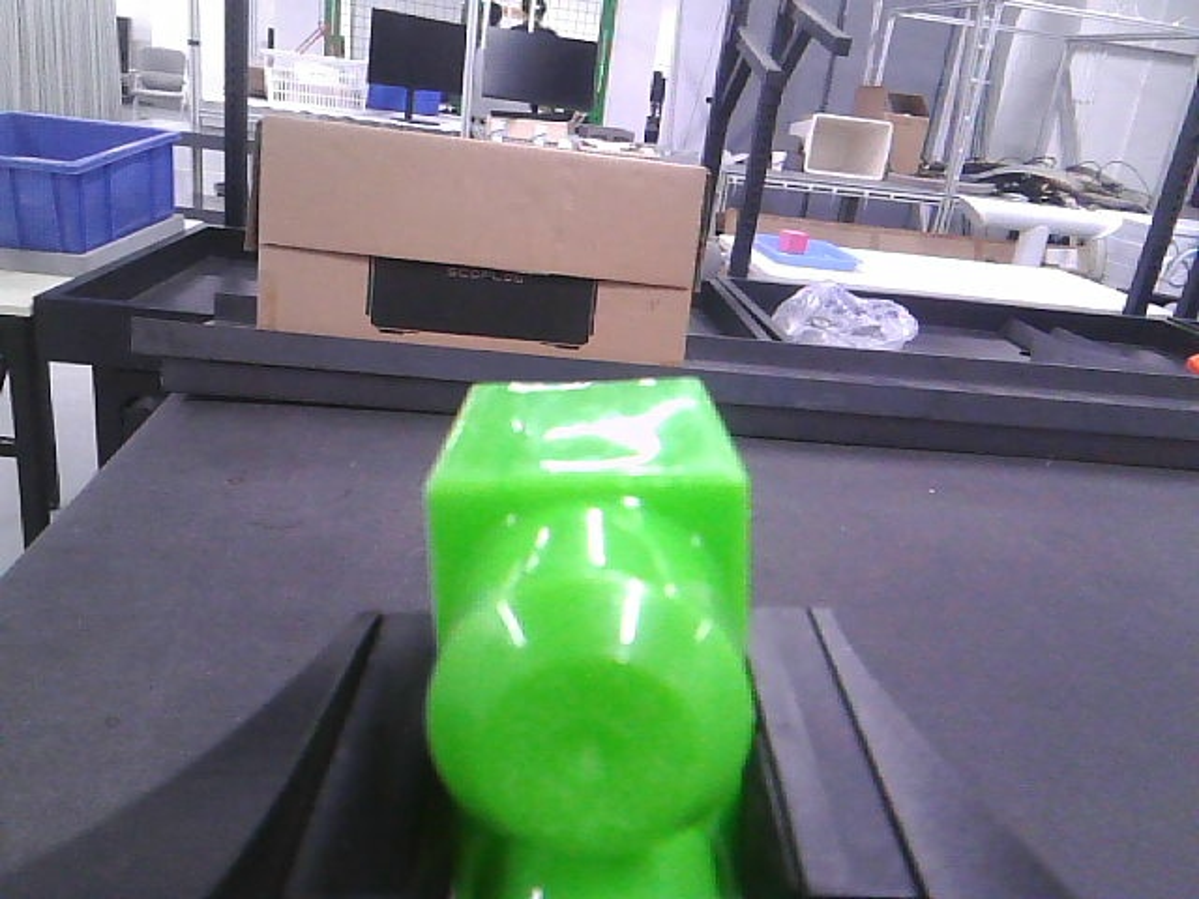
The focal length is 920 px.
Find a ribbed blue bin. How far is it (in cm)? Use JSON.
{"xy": [85, 182], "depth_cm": 140.5}
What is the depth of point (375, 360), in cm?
94.7
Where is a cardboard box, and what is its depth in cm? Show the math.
Position in the image: (398, 235)
Edge pixels: (259, 221), (696, 262)
Size in the image = sqrt((696 - 259)^2 + (262 - 221)^2) = 439 px
Physical size ≈ 44.6 cm
Depth = focal length * physical size / size in the image = 920 * 44.6 / 439 = 93.5 cm
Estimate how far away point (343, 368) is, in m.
0.946
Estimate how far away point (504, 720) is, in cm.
7.8
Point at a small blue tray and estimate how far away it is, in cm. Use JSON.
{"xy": [821, 253], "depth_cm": 231.2}
